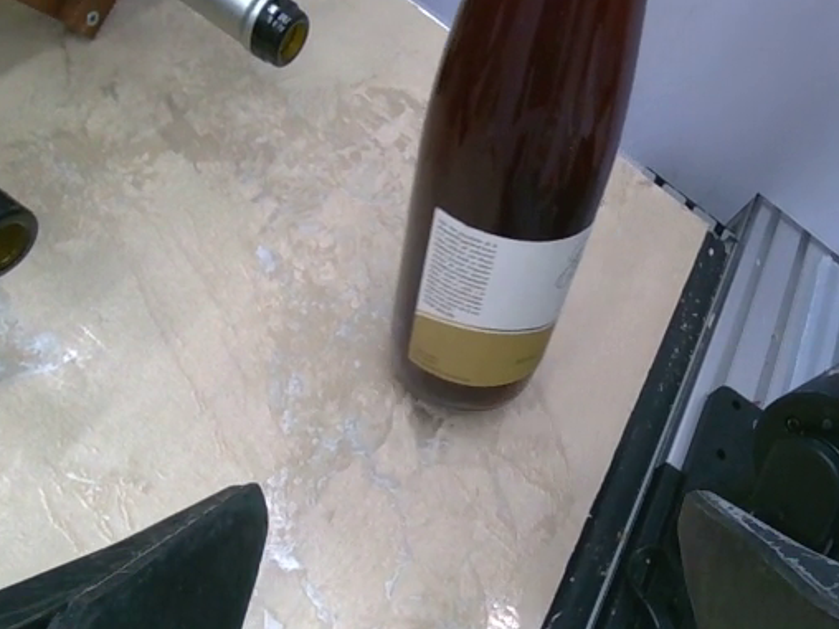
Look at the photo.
<question>fingertips to the bottle located at 529,103 under 2.7 in?</question>
<answer>no</answer>
<question>Distance, please: fingertips to the label located at 494,281. Give it in inches.</question>
<answer>6.0 in from the fingertips.</answer>
